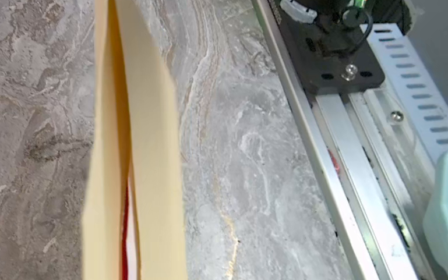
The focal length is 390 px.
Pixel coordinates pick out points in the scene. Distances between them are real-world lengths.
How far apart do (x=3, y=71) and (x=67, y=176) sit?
109 mm

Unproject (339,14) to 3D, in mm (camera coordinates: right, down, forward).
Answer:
(90, -96, 399)

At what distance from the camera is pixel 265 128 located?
340 millimetres

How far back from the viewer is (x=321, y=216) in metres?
0.309

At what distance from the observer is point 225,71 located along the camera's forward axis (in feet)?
1.189

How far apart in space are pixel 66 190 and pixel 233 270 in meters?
0.126

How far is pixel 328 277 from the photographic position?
0.283 meters

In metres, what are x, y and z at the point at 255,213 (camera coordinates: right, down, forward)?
(0.020, 0.050, 0.294)

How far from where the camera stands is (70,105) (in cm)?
29.9

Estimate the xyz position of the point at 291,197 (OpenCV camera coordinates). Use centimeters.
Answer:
(4.6, 4.2, 31.0)

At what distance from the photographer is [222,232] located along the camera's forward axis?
10.94 inches

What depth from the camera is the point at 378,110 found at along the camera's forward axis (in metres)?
0.381

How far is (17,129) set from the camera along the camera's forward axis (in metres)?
0.273

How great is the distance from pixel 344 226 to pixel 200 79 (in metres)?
0.155

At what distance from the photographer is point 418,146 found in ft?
1.217

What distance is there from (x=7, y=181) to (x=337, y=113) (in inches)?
10.53
